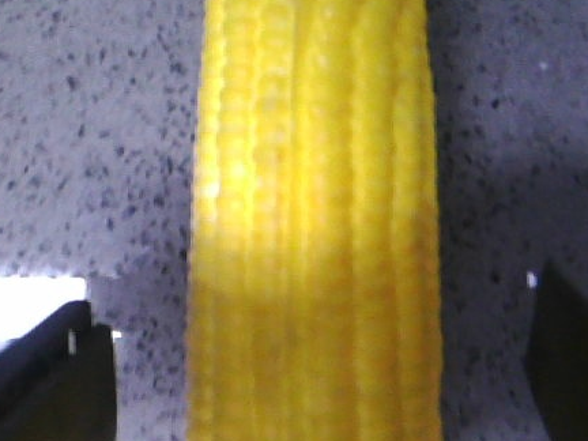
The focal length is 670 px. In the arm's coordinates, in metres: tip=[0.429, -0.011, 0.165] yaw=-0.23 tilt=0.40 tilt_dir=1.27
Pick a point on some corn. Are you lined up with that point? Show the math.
Corn: pixel (316, 339)
Spot straight below the gripper: (322, 343)
Error right in the image ≈ -0.001 m
Error up in the image ≈ 0.001 m
Image right, in the arm's axes = (cos(yaw), sin(yaw)) = (cos(-0.23), sin(-0.23)) = (0.974, -0.228)
Image up, in the arm's axes = (-sin(yaw), cos(yaw)) = (0.228, 0.974)
Move = error right · image right + error up · image up = -0.001 · (0.974, -0.228) + 0.001 · (0.228, 0.974) = (-0.001, 0.001) m
New position = tip + move = (0.429, -0.011) + (-0.001, 0.001) = (0.428, -0.010) m
Distance to move = √((-0.001)² + 0.001²) = 0.001 m
Lined up (within 0.02 m)? 0.001 < 0.02, so yes
